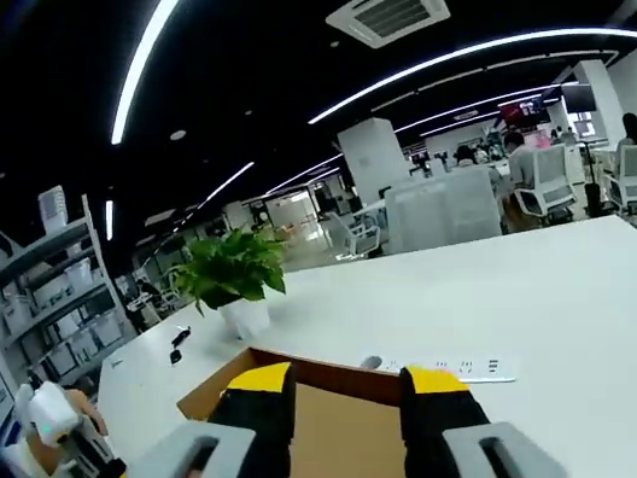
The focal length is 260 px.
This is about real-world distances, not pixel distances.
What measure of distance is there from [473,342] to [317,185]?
15.327ft

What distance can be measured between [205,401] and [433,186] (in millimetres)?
976

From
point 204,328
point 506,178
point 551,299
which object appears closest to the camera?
point 551,299

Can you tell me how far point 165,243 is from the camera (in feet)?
15.388

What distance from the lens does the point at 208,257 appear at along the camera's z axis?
66.5 cm

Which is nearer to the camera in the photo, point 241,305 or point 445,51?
point 241,305

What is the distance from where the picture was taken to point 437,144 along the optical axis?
4.448m

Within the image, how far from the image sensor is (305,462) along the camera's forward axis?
0.530ft

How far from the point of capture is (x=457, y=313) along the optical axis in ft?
1.416

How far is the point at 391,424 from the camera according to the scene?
180mm

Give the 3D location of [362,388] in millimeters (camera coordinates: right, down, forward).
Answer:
(44, 155, 229)

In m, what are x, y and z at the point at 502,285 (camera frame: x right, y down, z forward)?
(0.395, 0.096, 0.437)

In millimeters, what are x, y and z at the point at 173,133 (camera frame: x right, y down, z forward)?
(-1883, -1367, 2674)

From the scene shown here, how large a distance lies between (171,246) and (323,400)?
5.432 m

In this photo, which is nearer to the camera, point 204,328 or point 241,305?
point 241,305

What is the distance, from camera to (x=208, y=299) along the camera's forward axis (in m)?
0.670

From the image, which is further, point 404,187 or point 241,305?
point 404,187

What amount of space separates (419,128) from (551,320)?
5.212 m

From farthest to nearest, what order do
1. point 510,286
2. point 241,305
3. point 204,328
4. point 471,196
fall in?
point 204,328 > point 471,196 > point 241,305 > point 510,286

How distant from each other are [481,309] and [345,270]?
25.41 inches

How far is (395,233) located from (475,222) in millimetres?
339

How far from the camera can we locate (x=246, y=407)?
2.70 inches

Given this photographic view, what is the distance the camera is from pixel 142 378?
2.109ft
